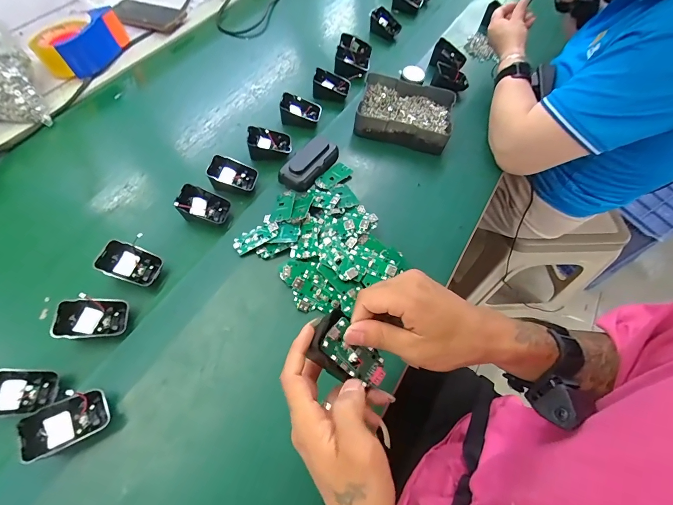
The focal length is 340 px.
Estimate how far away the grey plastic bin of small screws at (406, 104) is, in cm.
59.6
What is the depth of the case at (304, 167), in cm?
53.4
